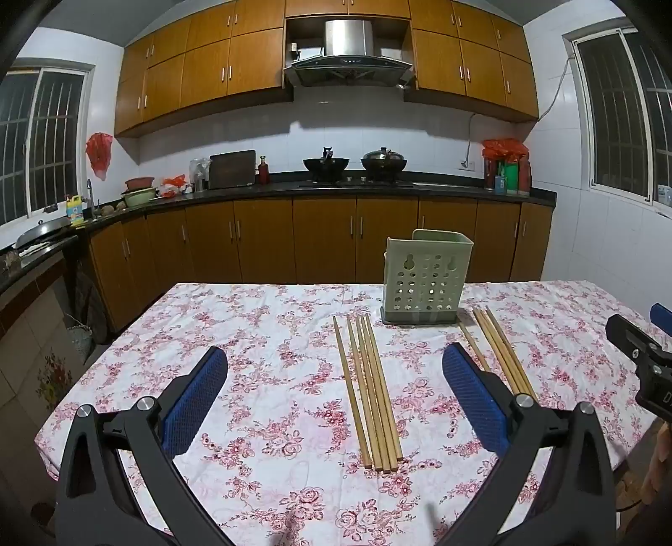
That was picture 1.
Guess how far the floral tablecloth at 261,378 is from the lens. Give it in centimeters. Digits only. 29.7
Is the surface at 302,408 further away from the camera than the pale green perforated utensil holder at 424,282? no
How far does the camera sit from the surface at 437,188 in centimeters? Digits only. 151.8
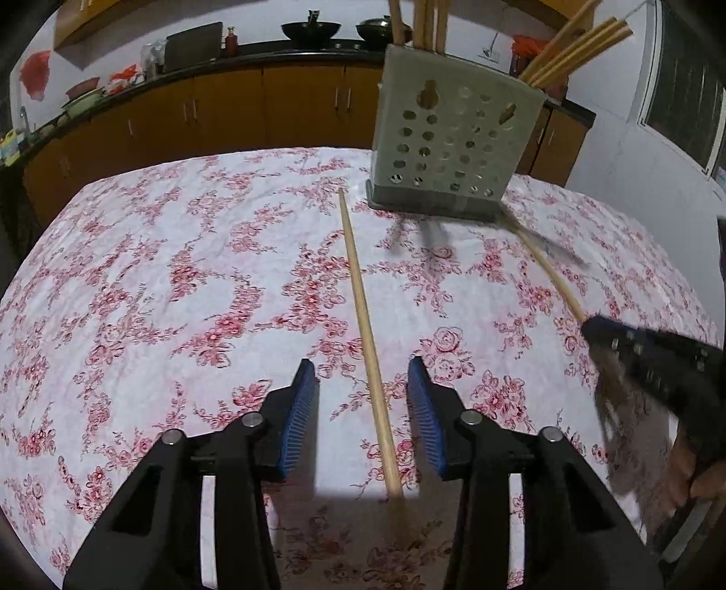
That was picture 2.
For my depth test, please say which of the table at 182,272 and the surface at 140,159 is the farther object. surface at 140,159
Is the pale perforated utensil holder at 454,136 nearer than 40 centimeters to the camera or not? yes
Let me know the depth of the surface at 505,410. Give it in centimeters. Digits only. 12.9
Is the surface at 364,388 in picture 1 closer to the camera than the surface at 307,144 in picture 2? yes
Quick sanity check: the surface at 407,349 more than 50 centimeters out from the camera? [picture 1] no
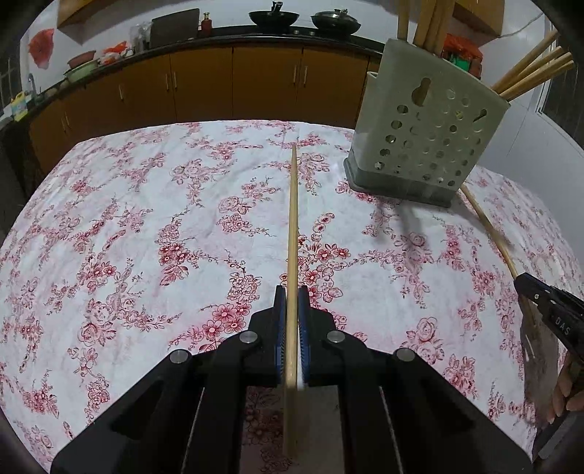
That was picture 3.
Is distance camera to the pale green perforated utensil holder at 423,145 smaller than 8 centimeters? no
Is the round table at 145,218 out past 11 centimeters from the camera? yes
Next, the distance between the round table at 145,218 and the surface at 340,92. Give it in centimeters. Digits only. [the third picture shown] 132.1
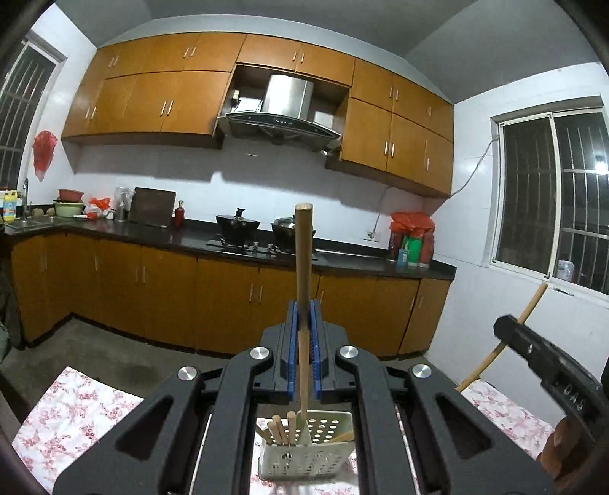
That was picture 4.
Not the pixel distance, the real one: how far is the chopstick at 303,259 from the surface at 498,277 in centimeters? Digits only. 181.1
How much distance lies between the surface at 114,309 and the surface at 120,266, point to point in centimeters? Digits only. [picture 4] 33.5
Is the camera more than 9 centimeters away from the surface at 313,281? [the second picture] yes
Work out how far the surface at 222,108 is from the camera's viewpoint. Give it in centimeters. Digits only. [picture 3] 116.0
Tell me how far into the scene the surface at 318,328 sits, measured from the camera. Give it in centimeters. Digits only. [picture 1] 40.6
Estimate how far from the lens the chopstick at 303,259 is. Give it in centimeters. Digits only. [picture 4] 9.5
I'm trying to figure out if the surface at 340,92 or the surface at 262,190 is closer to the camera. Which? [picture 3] surface at 262,190
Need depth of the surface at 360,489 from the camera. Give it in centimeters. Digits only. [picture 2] 10.1
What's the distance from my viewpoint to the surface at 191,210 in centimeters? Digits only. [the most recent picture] 175.5
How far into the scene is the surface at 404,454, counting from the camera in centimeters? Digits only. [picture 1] 19.7
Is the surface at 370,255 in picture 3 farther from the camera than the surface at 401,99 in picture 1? no
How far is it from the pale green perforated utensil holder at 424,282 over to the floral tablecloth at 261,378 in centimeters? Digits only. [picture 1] 27.2
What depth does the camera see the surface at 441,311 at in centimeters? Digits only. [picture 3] 13.0
